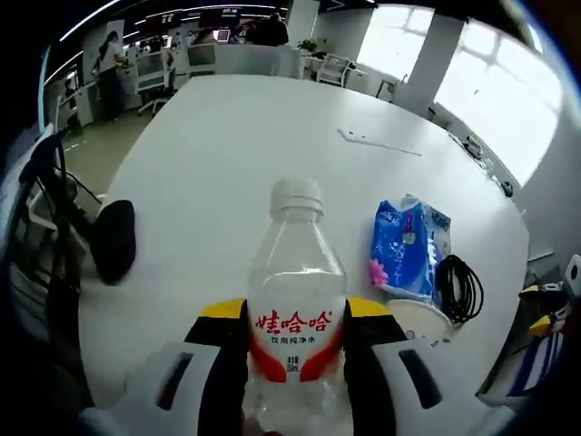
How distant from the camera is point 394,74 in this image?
240.2 centimetres

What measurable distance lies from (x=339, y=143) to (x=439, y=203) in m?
0.253

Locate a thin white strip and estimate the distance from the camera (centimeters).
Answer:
[379, 143], 41.9 centimeters

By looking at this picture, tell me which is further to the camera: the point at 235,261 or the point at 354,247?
the point at 354,247

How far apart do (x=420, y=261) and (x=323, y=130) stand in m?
0.331

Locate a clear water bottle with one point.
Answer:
(296, 309)

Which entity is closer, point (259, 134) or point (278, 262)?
point (278, 262)

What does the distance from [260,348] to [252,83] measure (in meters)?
0.763

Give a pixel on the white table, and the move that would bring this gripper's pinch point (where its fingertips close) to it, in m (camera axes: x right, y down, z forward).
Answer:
(235, 145), offset (-0.097, -0.166, 0.165)

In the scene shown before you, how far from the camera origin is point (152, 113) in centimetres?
174.1

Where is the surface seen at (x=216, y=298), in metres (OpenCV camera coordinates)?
(-0.071, 0.073, 0.148)

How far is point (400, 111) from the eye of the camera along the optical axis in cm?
85.8

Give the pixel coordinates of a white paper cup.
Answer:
(419, 320)

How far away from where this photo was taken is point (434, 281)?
0.183 metres

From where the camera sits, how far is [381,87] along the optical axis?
2.334 metres

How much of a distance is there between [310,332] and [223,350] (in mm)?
40

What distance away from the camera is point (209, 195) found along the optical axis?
21.7 cm

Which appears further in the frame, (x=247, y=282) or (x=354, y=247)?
(x=354, y=247)

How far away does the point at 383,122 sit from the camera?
1.867 ft

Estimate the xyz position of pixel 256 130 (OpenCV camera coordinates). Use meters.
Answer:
(-0.076, -0.163, 0.334)

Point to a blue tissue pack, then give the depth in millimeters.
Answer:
[408, 247], 195 millimeters

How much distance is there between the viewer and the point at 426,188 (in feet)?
1.145

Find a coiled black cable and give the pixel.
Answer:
(460, 287)
